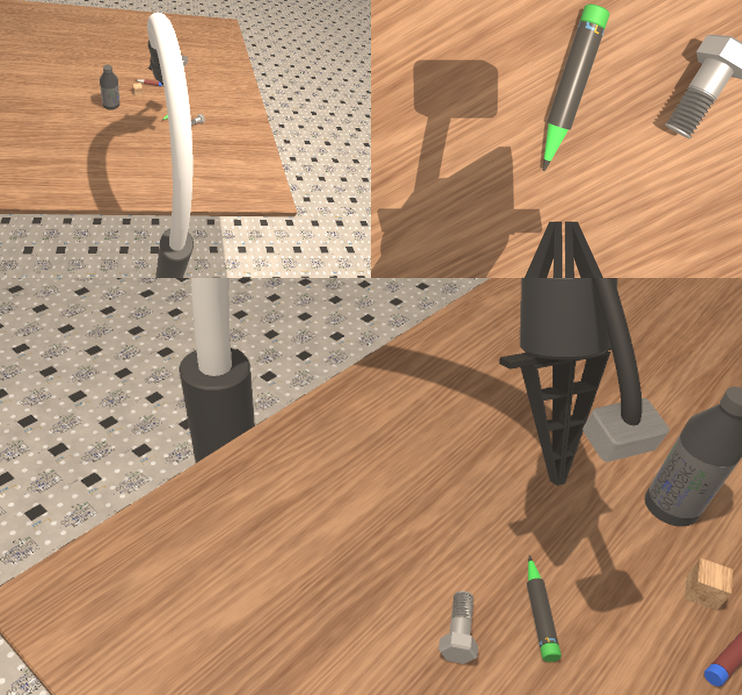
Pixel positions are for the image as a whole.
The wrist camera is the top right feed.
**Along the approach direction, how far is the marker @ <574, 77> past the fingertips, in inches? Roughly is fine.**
5 in

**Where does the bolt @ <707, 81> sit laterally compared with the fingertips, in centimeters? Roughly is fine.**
9 cm right

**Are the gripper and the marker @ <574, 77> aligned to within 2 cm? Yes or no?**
yes

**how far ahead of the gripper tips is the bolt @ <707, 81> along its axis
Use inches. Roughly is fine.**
5 in

